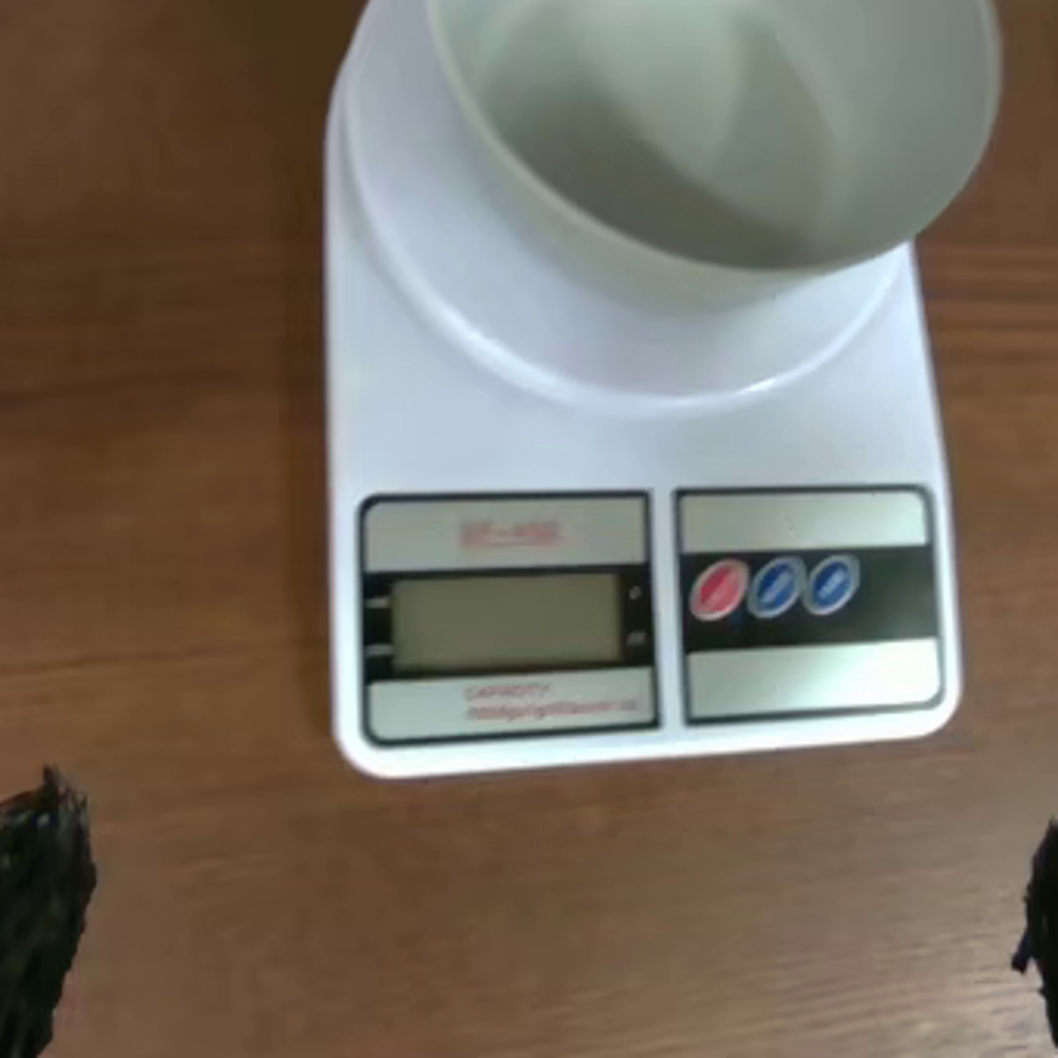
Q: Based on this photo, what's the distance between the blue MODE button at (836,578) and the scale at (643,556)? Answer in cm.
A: 4.9 centimetres
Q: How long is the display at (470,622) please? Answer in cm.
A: 5.1 centimetres
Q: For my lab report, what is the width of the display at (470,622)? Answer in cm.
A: 2.1 centimetres
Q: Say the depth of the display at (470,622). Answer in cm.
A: 23.0 centimetres
